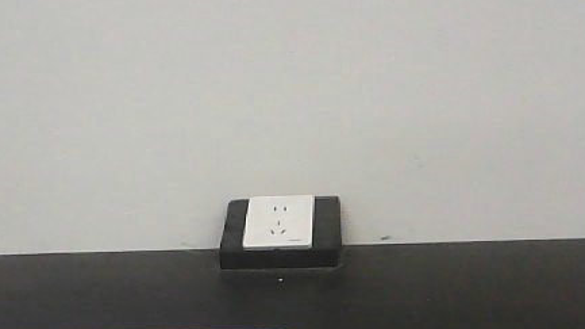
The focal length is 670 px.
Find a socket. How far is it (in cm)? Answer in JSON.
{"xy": [280, 222], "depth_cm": 83.4}
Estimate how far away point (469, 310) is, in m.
0.648
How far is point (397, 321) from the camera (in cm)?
63.3
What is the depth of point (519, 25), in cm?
78.4
